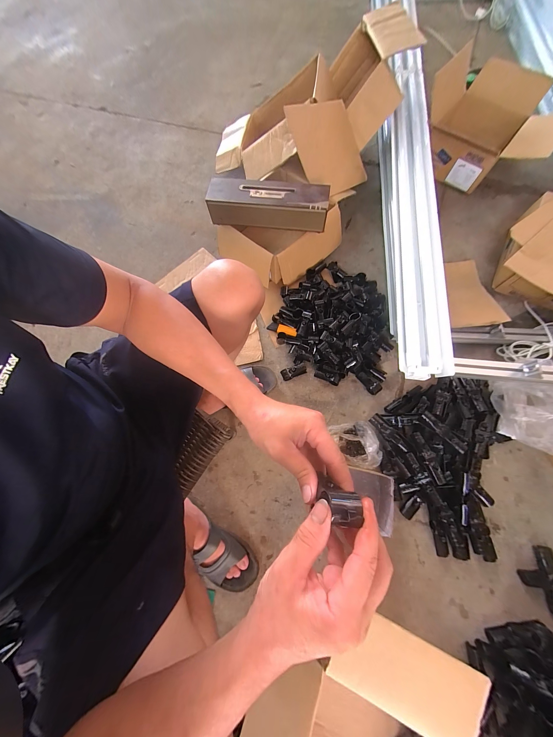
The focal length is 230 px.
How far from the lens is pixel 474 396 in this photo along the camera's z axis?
2.327 feet

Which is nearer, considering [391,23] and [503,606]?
[503,606]

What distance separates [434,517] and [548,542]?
12.61 inches

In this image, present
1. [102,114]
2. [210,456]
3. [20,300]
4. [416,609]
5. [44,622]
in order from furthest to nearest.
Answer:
[102,114] → [416,609] → [210,456] → [44,622] → [20,300]

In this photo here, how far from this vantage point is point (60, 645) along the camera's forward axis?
10.79 inches

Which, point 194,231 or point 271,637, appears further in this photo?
point 194,231

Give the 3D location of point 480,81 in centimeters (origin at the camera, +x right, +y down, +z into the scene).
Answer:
(85.5, -119.9, 98.0)

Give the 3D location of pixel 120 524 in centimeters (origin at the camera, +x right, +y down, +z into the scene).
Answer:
(-24.1, 24.1, 36.2)

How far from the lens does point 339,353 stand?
74.8 cm

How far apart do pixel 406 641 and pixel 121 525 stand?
0.560 metres

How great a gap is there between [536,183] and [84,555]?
6.700ft

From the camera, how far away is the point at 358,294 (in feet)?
2.699

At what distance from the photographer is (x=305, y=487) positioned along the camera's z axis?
25.7cm

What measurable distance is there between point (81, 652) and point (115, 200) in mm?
1567

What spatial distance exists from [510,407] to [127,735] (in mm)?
927

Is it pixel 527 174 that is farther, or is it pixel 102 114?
pixel 102 114

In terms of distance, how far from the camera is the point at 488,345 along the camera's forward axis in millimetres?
811

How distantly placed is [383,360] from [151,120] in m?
2.106

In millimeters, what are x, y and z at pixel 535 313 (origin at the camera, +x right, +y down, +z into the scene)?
(913, -194, 827)

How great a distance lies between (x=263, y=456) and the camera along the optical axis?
699 mm

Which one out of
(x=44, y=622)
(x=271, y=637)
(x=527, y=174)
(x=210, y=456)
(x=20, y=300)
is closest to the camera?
(x=271, y=637)

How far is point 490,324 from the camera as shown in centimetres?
74.6

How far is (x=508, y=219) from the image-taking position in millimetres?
1000
